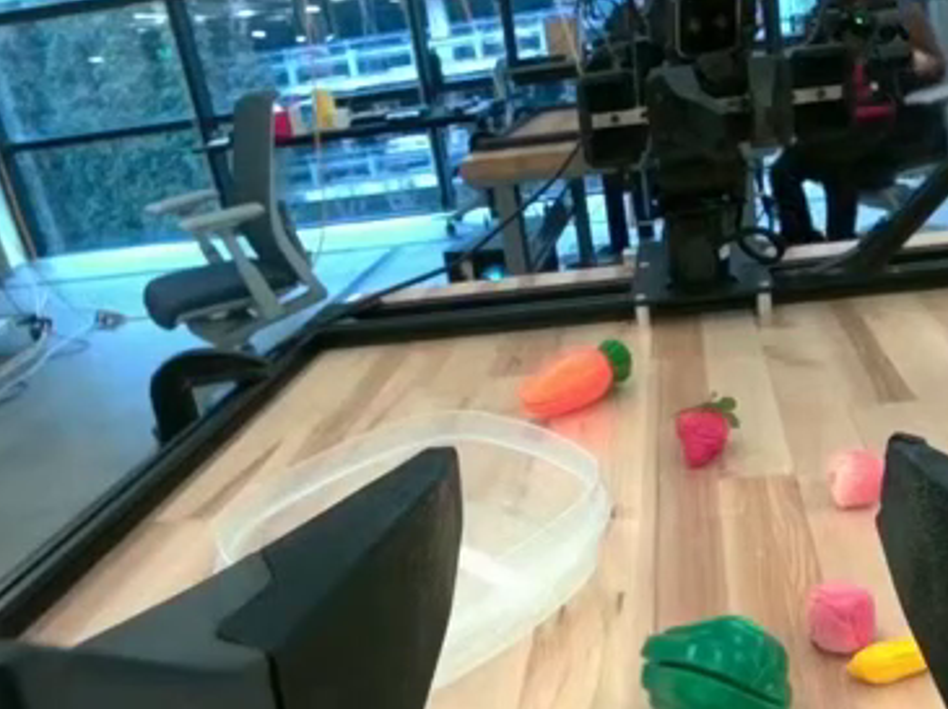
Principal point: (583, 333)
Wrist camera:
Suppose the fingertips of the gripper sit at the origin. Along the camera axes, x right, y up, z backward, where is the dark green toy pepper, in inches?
(1.4, -3.7, -6.9)
